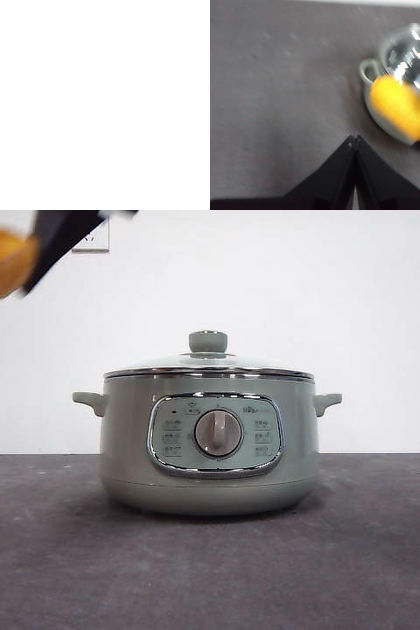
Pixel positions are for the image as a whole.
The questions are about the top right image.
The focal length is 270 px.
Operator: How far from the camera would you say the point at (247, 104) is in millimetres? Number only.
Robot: 562
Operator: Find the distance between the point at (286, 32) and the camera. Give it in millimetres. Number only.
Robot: 718
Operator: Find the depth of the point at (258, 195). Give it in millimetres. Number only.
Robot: 453
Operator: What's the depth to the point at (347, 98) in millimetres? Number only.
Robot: 593
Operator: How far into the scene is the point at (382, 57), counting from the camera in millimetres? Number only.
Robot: 481
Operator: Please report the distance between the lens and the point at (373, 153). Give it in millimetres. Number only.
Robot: 107
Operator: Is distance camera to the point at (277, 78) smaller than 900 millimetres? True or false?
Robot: True.
